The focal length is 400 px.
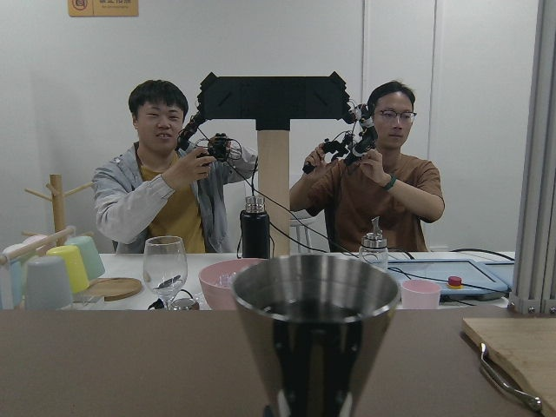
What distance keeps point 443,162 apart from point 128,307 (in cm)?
220.0

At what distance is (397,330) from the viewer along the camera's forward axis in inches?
22.06

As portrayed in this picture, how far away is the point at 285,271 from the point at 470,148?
263.5cm

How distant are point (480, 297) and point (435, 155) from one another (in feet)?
5.823

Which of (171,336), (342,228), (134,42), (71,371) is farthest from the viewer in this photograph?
(134,42)

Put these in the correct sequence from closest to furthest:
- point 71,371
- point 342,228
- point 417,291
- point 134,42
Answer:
1. point 71,371
2. point 417,291
3. point 342,228
4. point 134,42

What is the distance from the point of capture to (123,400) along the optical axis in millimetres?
413

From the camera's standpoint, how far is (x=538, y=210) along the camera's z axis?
0.578 m

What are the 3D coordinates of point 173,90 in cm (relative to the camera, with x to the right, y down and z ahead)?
(-33.8, -38.6, 129.8)

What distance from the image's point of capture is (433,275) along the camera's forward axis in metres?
1.004

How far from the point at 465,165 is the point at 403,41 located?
85.5 centimetres

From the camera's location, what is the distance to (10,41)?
2320 millimetres

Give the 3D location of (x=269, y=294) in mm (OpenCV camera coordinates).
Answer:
(-4, 42, 201)

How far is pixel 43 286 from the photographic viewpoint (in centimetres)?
68.3

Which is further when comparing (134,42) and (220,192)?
(134,42)

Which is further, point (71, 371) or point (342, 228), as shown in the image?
point (342, 228)

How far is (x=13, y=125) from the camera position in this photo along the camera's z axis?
239.3cm

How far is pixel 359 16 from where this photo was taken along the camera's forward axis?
2.385 meters

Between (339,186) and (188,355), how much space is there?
1289 millimetres

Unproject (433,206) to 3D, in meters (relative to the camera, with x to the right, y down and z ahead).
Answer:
(0.566, -0.017, 1.479)

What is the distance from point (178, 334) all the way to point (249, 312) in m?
0.433

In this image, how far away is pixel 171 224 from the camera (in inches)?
54.69

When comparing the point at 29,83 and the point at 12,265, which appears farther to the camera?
the point at 29,83
